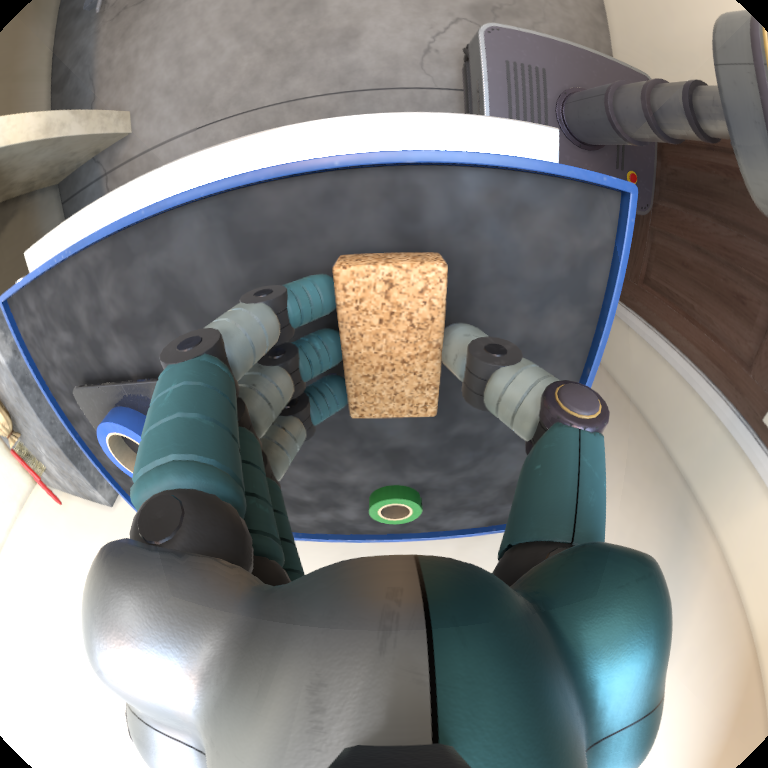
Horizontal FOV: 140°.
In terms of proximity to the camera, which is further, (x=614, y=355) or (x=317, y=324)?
(x=614, y=355)

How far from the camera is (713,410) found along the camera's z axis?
0.55 m

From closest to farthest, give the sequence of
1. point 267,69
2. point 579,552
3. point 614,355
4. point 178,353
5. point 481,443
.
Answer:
point 579,552 < point 178,353 < point 481,443 < point 267,69 < point 614,355

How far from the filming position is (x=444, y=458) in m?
0.32

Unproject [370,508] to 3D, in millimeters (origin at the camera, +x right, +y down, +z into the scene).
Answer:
(-16, 144, 343)

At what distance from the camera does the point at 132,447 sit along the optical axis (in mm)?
295

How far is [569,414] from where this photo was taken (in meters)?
0.12

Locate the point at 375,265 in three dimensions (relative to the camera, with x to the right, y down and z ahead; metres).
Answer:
(-0.004, -0.062, 0.157)

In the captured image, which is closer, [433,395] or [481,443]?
[433,395]

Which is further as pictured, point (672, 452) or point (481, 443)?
point (672, 452)

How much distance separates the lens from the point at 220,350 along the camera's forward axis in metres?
0.11

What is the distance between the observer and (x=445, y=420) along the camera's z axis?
28.3 centimetres

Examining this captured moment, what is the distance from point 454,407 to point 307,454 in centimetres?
15.6

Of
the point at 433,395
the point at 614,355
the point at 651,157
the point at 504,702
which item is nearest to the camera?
the point at 504,702

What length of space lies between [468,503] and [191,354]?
1.202 feet

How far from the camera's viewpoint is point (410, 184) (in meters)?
0.17

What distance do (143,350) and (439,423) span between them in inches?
11.44

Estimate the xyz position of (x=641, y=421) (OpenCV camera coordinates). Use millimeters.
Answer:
(955, 139, 885)

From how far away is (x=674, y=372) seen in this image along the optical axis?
73.1cm

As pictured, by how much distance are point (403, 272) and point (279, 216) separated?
0.309ft

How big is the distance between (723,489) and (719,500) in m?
0.04

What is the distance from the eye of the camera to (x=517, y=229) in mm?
180

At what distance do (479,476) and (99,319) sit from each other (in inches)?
17.27
